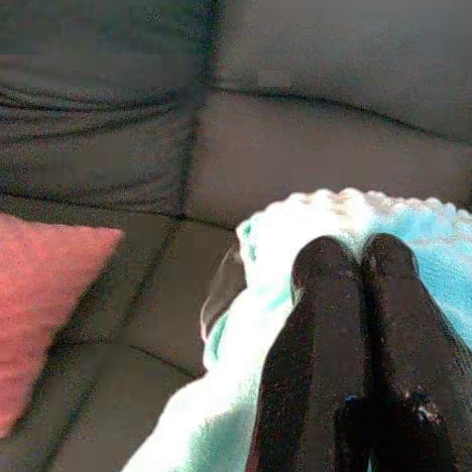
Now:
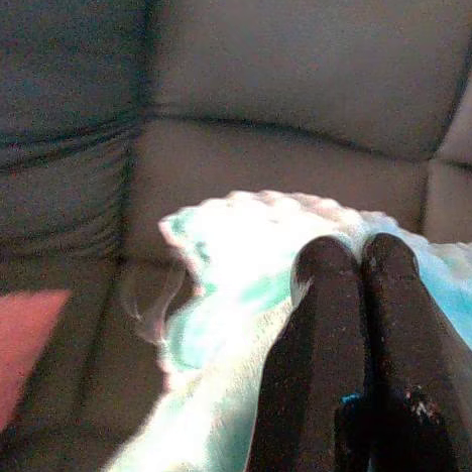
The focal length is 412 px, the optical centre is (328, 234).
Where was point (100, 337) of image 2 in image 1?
[151, 276]
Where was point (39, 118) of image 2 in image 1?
[120, 88]
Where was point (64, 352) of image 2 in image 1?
[120, 283]
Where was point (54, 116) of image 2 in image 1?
[132, 86]
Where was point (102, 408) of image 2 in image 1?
[142, 332]
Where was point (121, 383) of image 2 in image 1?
[161, 315]
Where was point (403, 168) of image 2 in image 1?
[455, 149]
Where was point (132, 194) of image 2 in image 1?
[194, 159]
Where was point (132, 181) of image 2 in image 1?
[194, 147]
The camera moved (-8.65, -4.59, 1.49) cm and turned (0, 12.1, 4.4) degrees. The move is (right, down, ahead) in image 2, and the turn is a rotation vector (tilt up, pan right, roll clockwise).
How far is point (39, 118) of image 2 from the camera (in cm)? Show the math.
In image 1: (120, 88)
Lens distortion: small
Corrected for the turn = (120, 88) rotated by (0, -12.1, -4.4) degrees = (-17, 89)
Disparity in x = -17 - 39 = -56 px
Pixels from centre = -17 - 328 = -345 px
Depth = (focal length · move right - pixels from centre · move ahead) / disparity = (412 · (-8.65) - (-345) · 1.49) / (-56) = (-3563.8 - (-514.05)) / (-56) = -3049.75 / (-56) = 54.5 cm
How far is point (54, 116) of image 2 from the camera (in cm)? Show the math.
In image 1: (132, 86)
Lens distortion: small
Corrected for the turn = (132, 86) rotated by (0, -12.1, -4.4) degrees = (-2, 86)
Disparity in x = -2 - 54 = -56 px
Pixels from centre = -2 - 328 = -330 px
Depth = (focal length · move right - pixels from centre · move ahead) / disparity = (412 · (-8.65) - (-330) · 1.49) / (-56) = (-3563.8 - (-491.7)) / (-56) = -3072.1 / (-56) = 54.9 cm
